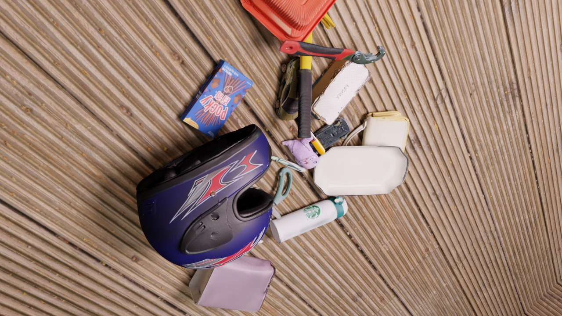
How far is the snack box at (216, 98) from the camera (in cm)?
88.1
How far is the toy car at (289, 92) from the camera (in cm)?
94.8
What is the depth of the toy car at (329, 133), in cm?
105.3
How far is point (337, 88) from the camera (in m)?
0.957
